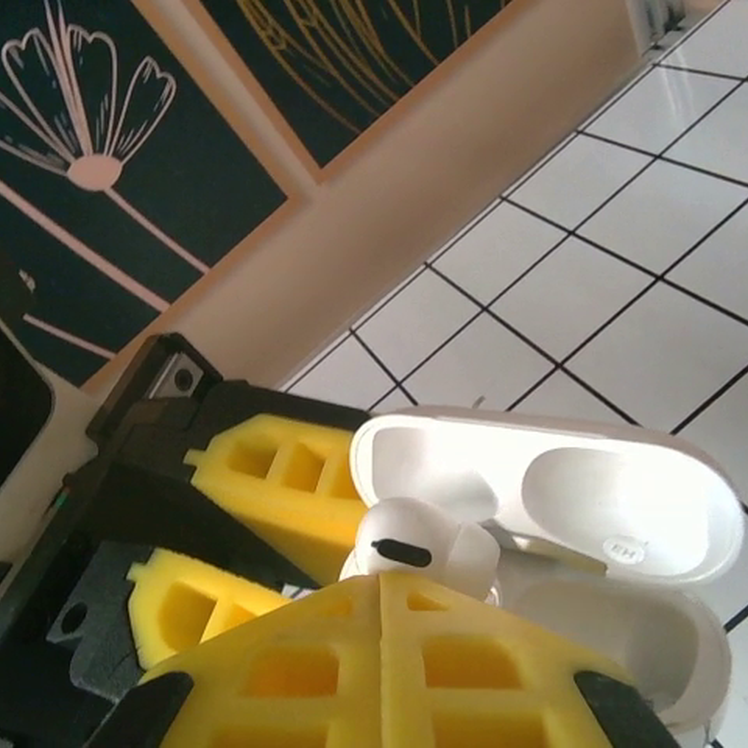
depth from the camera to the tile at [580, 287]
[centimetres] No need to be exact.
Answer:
50
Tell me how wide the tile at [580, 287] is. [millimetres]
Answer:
95
